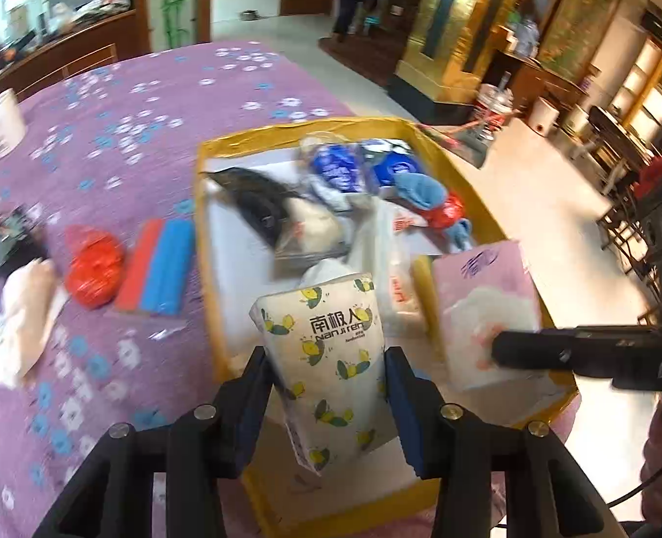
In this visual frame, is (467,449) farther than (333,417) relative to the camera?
No

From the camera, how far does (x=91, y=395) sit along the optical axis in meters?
0.152

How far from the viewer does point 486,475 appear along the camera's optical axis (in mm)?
50

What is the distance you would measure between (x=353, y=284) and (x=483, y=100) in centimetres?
238.6

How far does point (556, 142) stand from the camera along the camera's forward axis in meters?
2.621

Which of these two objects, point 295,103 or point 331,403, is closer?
point 331,403

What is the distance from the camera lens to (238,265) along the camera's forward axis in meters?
0.227

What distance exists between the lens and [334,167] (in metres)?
0.254

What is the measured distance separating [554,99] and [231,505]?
4.305m

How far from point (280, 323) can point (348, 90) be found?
7.787 ft

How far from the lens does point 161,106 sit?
0.348 metres

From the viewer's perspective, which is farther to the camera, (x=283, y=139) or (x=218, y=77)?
(x=218, y=77)

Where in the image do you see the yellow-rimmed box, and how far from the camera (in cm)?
(205, 240), 20.1 cm

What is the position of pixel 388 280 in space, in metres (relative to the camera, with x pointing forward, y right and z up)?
(0.199, 0.039, -0.007)

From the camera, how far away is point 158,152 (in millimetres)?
290

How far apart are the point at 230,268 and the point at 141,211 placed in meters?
0.120

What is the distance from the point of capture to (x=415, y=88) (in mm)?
1823

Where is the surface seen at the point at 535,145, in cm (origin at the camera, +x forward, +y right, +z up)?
(230.4, 204.1, 124.8)
